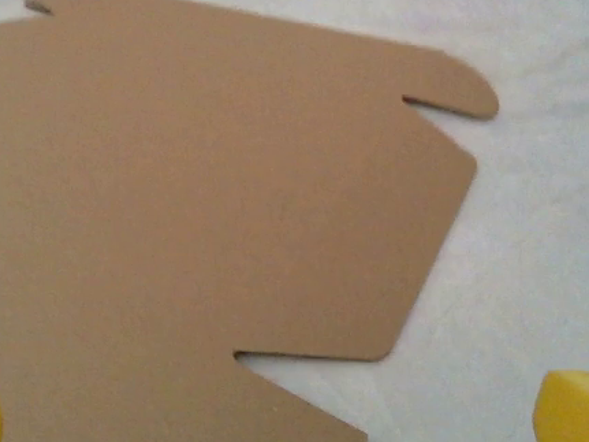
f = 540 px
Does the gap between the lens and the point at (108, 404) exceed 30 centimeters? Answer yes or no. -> No
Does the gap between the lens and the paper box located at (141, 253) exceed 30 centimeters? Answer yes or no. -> No
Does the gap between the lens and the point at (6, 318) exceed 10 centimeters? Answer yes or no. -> Yes
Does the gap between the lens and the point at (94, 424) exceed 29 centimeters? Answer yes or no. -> No
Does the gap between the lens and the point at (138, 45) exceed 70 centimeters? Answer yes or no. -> No
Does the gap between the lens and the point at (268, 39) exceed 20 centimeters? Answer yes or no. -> Yes
